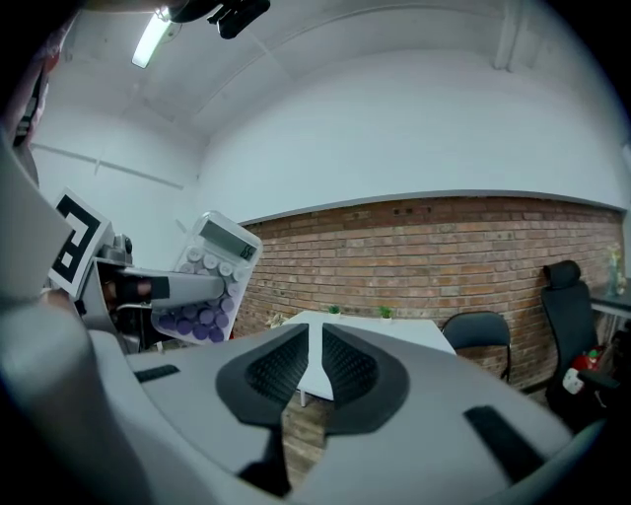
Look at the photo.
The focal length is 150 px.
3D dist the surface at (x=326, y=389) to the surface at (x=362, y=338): 437mm.
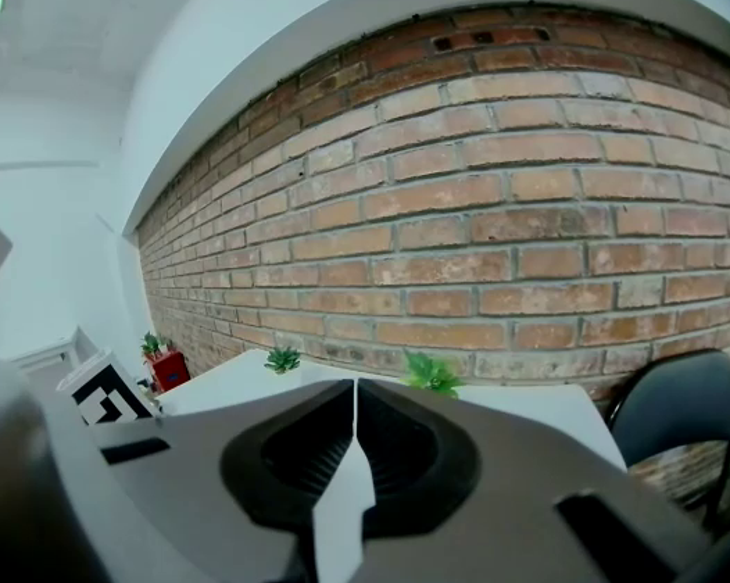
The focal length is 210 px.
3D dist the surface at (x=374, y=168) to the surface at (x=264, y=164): 297mm.
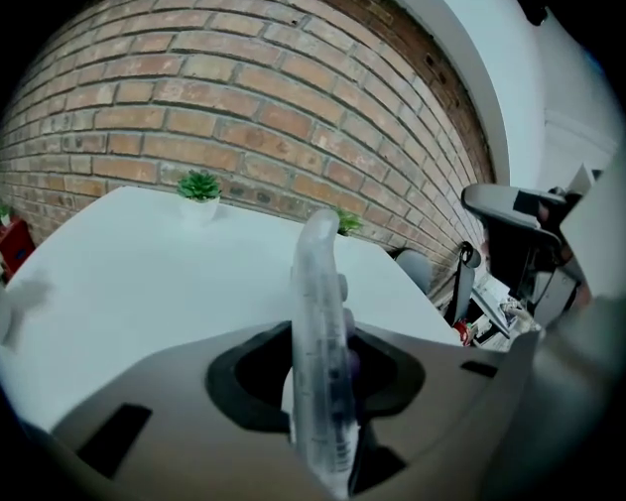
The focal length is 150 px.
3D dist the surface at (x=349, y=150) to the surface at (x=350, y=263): 267mm.
